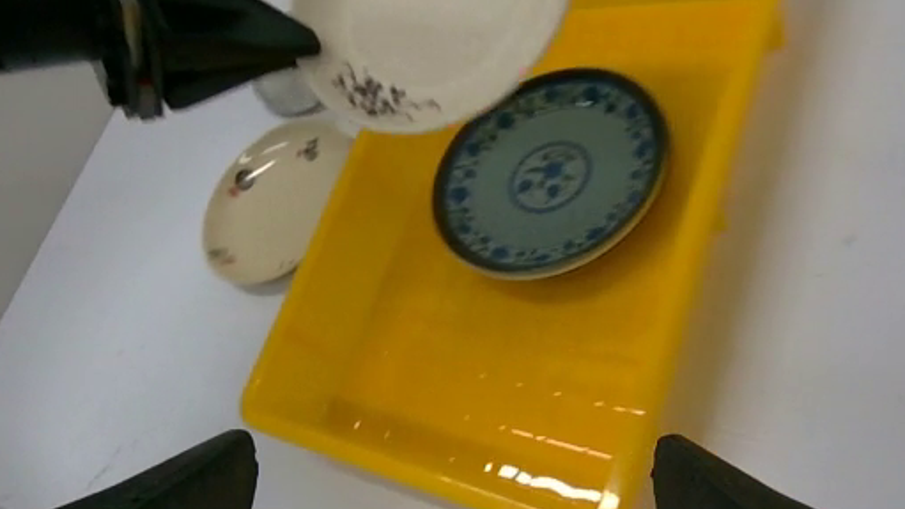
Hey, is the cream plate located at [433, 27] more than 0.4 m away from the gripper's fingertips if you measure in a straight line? No
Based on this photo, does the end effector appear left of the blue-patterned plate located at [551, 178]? Yes
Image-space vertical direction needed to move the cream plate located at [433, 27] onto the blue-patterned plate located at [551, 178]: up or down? Down
